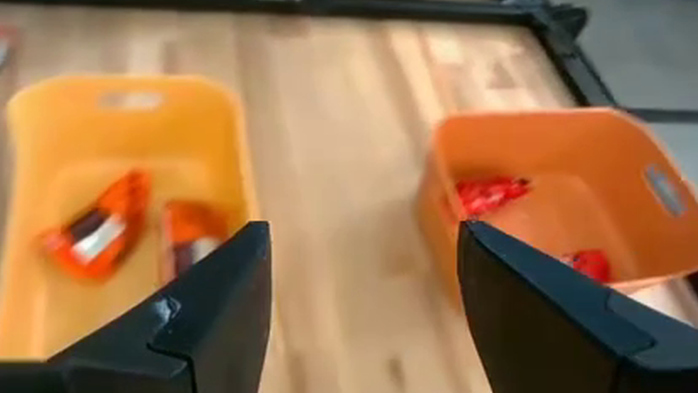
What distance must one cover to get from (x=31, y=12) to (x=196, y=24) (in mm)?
147

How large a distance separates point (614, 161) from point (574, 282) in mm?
440

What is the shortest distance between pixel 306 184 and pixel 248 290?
0.361m

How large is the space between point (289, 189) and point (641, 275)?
28.9cm

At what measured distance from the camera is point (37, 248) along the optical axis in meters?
0.349

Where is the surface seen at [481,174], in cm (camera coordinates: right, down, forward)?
(11.1, -1.9, 46.8)

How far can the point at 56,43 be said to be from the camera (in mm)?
461

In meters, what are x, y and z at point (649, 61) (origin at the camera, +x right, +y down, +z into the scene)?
(1.195, -0.538, 2.173)

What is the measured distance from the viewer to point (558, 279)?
0.081 m

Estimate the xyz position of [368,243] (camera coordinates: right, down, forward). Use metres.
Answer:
(0.014, 0.035, 0.422)

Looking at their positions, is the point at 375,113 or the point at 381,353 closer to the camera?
the point at 381,353

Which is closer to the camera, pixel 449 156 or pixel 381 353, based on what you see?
pixel 381 353

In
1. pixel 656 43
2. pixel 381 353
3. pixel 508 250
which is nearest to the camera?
pixel 508 250

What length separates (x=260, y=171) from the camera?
0.436 m

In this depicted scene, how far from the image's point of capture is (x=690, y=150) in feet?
6.253

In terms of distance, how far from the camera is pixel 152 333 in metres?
0.062

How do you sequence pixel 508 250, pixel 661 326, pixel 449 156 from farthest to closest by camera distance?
pixel 449 156, pixel 508 250, pixel 661 326

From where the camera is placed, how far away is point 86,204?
1.241 feet

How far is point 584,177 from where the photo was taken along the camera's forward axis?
49.6 centimetres

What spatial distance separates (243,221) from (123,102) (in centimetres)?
12.5

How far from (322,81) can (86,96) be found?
0.723 feet

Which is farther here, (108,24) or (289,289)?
(108,24)

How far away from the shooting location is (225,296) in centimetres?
7.2
